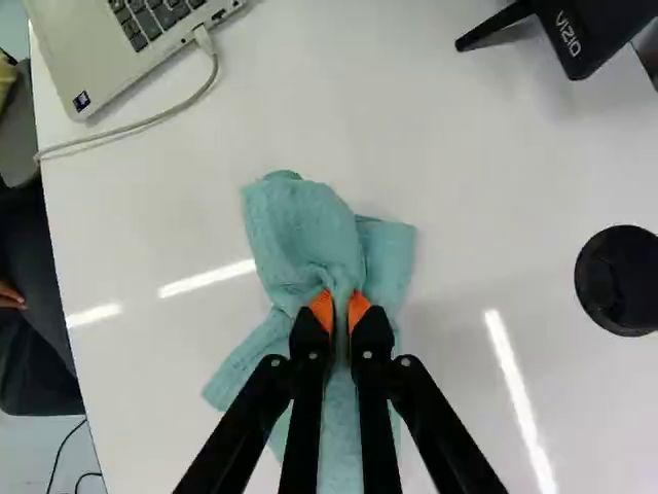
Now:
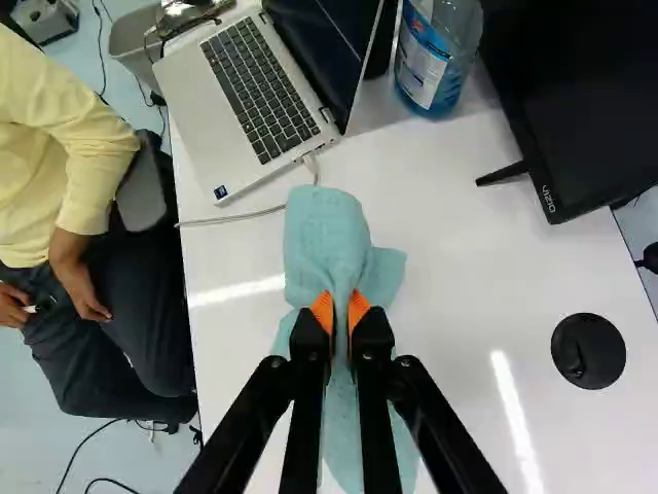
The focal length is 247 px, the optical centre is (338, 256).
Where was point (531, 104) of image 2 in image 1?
out of view
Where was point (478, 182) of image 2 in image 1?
[461, 45]
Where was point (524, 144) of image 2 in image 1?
out of view
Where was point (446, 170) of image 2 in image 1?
[410, 33]
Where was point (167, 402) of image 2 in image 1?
hidden
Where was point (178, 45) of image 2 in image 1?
out of view
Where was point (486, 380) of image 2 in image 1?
[481, 334]
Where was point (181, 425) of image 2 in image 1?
hidden
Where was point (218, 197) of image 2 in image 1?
[79, 108]
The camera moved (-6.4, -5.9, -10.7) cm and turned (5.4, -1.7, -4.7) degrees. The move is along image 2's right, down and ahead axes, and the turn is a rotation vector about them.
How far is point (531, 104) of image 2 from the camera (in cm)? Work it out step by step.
In image 1: out of view, so can't triangulate
Depth by eye ≈ 27.2 cm
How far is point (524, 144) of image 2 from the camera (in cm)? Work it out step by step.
In image 1: out of view, so can't triangulate
Depth by eye ≈ 29.2 cm
